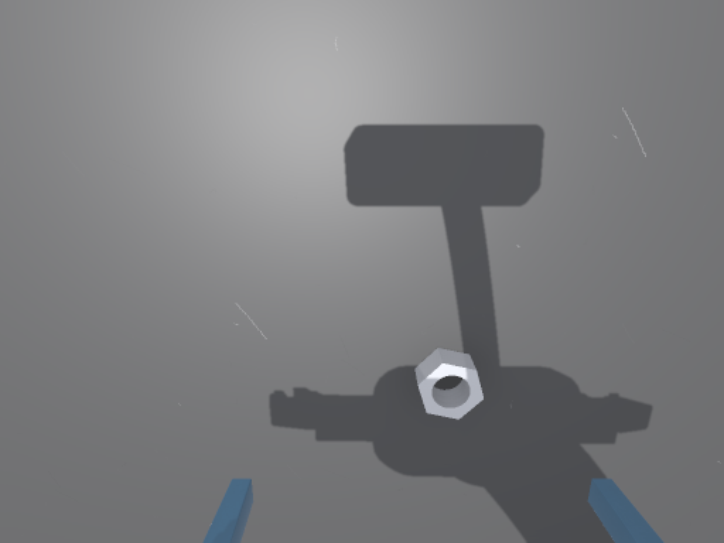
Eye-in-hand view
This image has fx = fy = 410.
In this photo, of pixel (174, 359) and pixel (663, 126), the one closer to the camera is pixel (663, 126).
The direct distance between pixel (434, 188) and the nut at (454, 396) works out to 9 centimetres.
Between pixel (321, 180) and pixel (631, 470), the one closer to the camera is pixel (321, 180).
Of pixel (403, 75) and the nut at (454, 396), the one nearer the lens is pixel (403, 75).
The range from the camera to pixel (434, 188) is 16 centimetres.
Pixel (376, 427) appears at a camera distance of 20 centimetres.
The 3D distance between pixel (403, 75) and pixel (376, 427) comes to 16 centimetres.
